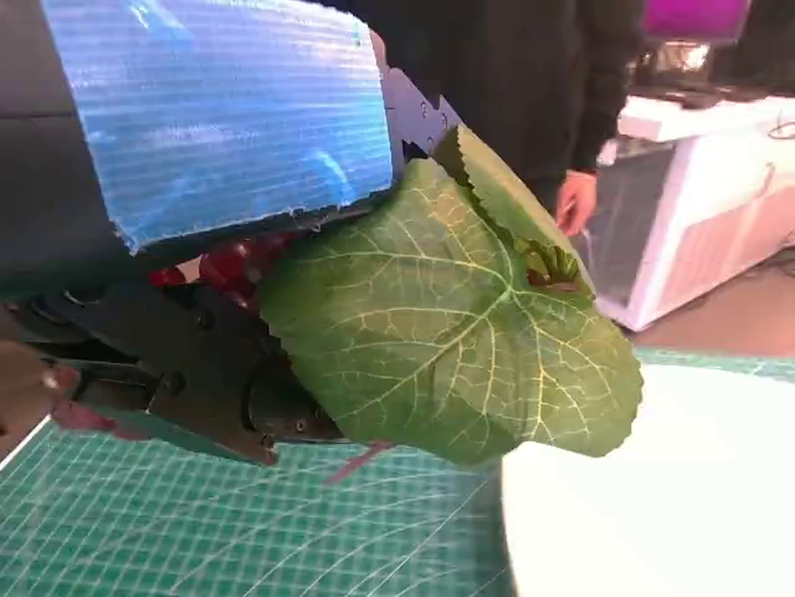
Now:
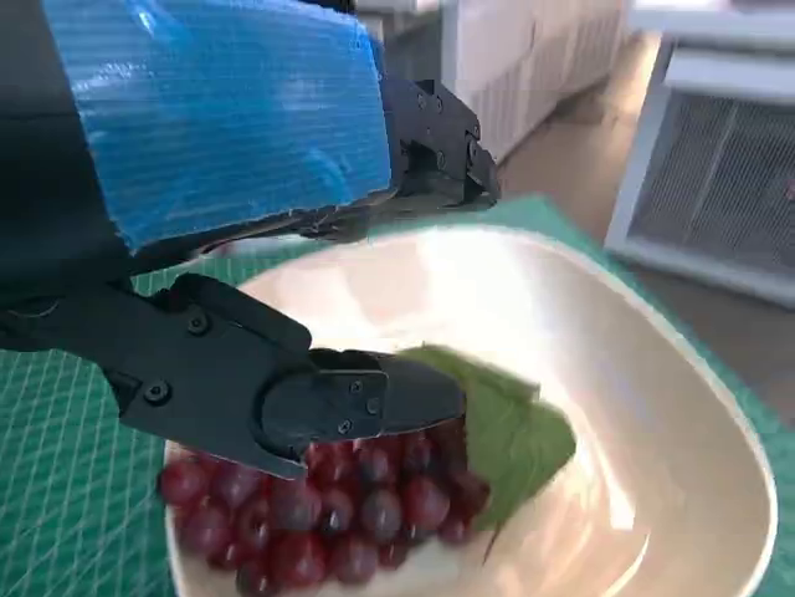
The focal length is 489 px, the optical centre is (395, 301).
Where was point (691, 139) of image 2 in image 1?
out of view
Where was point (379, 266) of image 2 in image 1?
[657, 390]
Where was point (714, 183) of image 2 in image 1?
out of view
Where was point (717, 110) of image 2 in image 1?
out of view
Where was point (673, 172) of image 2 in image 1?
out of view
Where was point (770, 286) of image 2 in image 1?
out of view
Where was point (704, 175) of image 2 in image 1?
out of view
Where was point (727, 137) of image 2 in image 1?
out of view
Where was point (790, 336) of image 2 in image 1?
out of view
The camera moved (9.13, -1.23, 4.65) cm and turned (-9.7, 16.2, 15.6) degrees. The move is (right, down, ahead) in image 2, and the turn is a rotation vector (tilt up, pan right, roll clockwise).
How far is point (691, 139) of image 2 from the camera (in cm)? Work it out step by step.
Match in image 1: out of view, so can't triangulate
Depth by eye ≈ 113.7 cm
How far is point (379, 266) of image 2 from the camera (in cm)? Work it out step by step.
Match in image 1: (657, 390)
Lens distortion: small
Without the rotation = (657, 390) rotated by (9.7, -16.2, -15.6) degrees = (501, 254)
Parallax in x = 501 − 379 = 122 px
Pixels from centre = 501 − 395 = 106 px
Depth = (focal length × move right − pixels from centre × move ahead) / parallax = (489 × 9.13 − 106 × 4.65) / 122 = (4464.57 − 492.9) / 122 = 3971.67 / 122 = 32.6 cm
